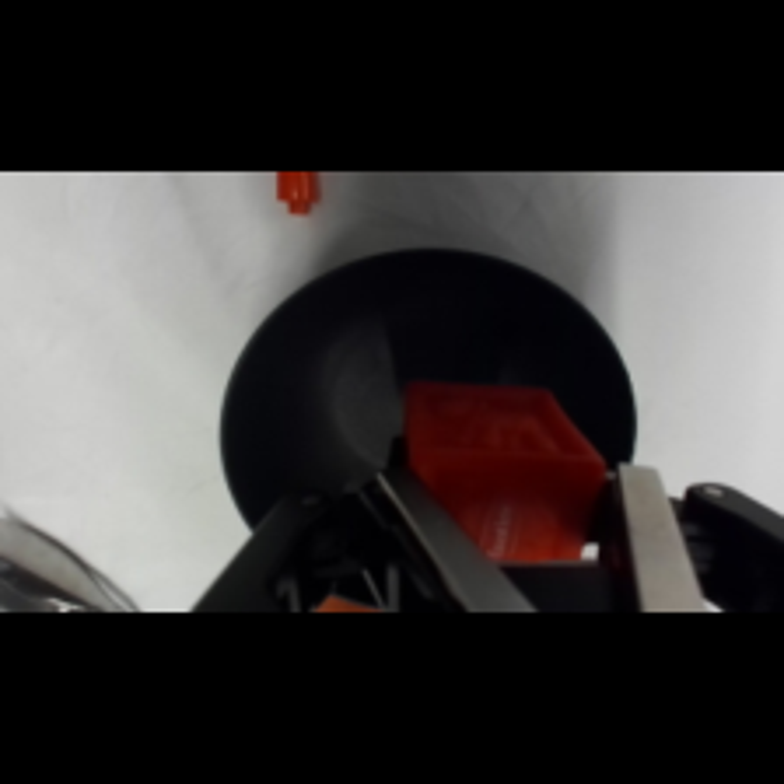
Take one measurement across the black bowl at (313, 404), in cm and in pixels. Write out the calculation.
Actual size ≈ 15.6 cm
Edges: (225, 405), (612, 341)
Size in pixels = √((612 - 225)² + (405 - 341)²) = 392 px
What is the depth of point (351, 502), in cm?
10.9
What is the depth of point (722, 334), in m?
0.225
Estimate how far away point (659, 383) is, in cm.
23.5
